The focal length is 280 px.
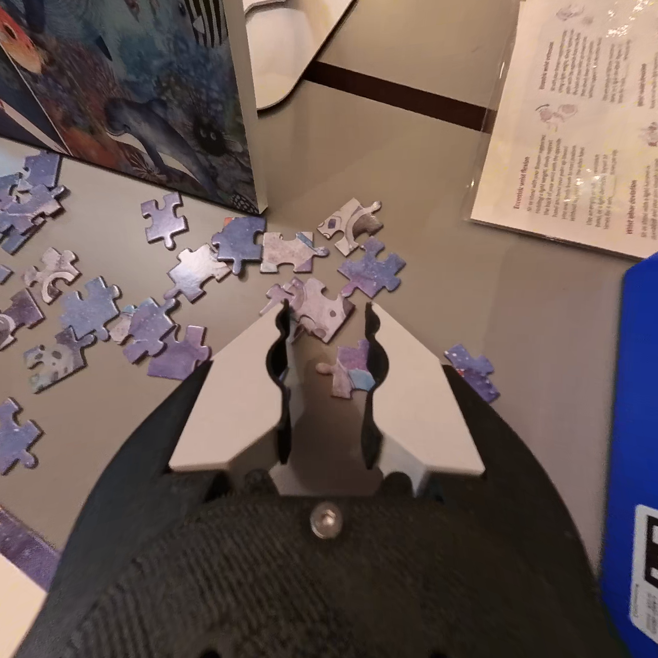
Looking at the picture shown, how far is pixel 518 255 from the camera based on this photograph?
0.517ft

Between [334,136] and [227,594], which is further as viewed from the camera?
[334,136]

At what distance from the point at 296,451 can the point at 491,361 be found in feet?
0.362

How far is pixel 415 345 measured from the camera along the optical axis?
0.101m

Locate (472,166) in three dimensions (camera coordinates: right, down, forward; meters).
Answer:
(0.091, -0.104, 0.175)

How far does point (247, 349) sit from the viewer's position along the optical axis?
98 mm

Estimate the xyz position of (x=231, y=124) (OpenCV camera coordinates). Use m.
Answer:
(-0.048, -0.100, 0.135)

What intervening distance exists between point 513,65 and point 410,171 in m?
0.113

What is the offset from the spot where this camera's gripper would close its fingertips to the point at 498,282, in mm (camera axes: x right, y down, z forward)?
(95, -12, 2)

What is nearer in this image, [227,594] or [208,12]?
[227,594]

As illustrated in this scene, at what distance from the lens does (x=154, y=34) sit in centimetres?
11.8

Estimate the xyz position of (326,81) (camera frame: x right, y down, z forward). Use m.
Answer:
(-0.002, -0.183, 0.204)

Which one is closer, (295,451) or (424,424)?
(424,424)

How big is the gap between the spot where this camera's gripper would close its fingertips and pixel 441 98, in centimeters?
17.0

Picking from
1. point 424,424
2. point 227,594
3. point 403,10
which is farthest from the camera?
point 403,10

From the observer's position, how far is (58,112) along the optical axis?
172mm

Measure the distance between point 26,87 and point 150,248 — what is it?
0.116 m

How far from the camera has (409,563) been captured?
45mm

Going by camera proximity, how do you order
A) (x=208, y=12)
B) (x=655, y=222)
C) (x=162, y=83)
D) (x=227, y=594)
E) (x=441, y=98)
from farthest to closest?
(x=441, y=98) → (x=655, y=222) → (x=162, y=83) → (x=208, y=12) → (x=227, y=594)

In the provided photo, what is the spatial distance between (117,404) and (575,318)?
0.252 metres

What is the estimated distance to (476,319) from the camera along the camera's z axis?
150mm

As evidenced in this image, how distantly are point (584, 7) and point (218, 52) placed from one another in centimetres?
27.5

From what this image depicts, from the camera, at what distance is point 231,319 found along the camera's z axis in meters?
0.161

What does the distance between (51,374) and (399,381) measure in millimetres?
194

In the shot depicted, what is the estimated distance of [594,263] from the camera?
0.153m

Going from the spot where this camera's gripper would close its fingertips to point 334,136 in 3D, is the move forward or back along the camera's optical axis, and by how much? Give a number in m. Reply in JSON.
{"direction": "forward", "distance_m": 0.037}

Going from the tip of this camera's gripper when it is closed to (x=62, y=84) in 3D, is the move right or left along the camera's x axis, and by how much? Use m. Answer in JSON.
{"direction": "left", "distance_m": 0.151}
